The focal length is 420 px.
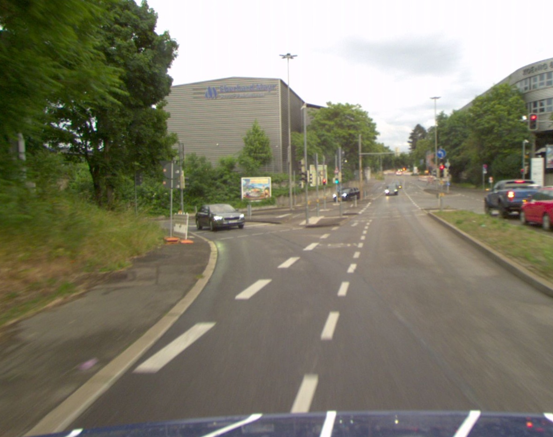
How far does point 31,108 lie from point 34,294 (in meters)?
4.60

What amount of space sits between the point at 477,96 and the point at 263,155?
1287 inches

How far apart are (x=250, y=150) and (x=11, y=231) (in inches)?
1852

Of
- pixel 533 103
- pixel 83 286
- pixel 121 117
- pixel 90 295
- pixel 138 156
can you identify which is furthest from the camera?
pixel 533 103

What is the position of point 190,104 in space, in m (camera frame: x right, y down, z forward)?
(-11.44, -16.03, 60.96)

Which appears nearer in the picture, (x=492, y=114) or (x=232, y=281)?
(x=232, y=281)

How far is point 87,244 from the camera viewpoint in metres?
10.2

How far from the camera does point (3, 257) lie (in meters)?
7.23

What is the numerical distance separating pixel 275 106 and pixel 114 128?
39458 mm

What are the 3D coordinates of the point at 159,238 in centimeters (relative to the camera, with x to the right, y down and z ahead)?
(-387, 64, 1533)

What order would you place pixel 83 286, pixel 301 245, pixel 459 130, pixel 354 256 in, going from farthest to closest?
1. pixel 459 130
2. pixel 301 245
3. pixel 354 256
4. pixel 83 286

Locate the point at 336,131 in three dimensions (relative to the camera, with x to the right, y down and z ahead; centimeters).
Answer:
(968, -1338, 6428)

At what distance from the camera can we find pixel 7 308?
6706 millimetres

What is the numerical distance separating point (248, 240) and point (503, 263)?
36.0 feet

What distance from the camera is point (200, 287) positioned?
861 centimetres

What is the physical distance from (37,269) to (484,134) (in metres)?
58.8

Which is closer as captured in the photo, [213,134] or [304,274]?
[304,274]

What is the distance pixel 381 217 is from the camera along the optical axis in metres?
24.2

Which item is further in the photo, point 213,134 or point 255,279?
point 213,134

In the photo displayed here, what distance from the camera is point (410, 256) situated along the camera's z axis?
9911mm

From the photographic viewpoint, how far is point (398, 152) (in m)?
46.0

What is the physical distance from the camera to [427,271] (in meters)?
8.11

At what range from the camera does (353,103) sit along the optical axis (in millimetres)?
67279
